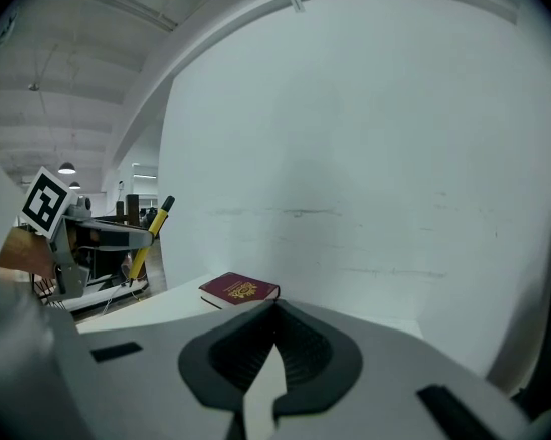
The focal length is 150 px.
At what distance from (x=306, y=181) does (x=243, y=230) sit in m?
0.276

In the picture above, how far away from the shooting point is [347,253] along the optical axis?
1.245ft

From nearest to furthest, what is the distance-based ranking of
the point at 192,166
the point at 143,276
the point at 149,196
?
the point at 192,166 < the point at 143,276 < the point at 149,196

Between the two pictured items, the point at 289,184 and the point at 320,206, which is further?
the point at 289,184

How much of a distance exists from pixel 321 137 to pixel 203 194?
0.528 meters

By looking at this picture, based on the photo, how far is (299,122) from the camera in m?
0.420

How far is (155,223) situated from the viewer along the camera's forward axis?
0.198 meters

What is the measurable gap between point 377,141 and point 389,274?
0.348 m

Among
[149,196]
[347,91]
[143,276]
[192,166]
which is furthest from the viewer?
[149,196]

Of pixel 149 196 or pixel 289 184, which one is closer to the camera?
pixel 289 184

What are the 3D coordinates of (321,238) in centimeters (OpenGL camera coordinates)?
(12.8, -5.2, -41.2)

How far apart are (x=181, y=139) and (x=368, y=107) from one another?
35.45 inches

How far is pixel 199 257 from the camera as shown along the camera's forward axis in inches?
27.09

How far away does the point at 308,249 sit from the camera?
43.1 centimetres

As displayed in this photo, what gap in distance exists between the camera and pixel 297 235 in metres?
0.445

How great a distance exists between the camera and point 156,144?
356.7cm

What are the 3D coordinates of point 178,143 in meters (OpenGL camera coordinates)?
(-0.563, 0.453, -0.747)

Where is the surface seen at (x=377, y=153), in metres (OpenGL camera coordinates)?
(0.260, 0.173, -0.329)

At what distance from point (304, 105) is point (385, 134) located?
0.254 m

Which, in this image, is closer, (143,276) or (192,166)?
(192,166)

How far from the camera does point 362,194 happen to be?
355mm

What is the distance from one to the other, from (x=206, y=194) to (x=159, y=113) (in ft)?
13.591

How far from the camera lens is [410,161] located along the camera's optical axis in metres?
0.291
